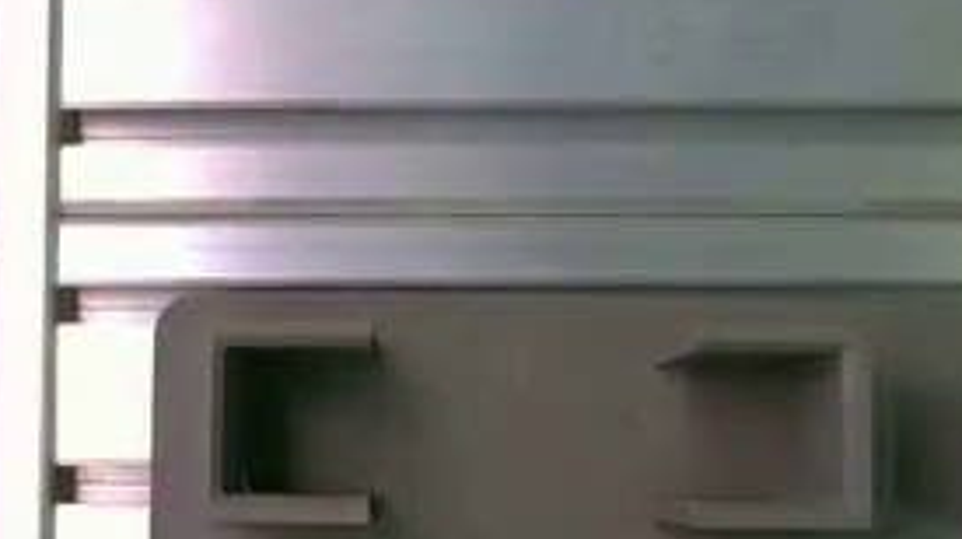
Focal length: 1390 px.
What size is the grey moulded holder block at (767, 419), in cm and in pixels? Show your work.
Real size ≈ 3.8 cm
Endpoints: (767, 327), (767, 530)
Apparent size = 530 - 327 = 203 px
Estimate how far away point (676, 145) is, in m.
0.31
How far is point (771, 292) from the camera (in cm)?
30.6
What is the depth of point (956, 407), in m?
0.30
